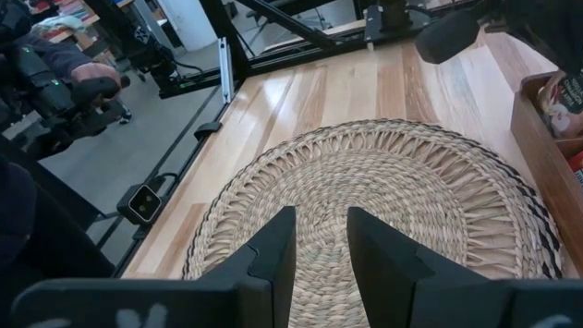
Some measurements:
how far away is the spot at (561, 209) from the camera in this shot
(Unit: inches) 9.6in
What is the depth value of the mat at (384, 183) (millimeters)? 347mm
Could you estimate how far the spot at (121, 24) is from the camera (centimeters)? 68.6cm
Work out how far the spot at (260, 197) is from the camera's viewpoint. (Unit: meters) 0.394m
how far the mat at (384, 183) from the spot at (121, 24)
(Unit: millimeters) 691mm
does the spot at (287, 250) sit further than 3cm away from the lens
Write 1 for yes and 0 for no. 1
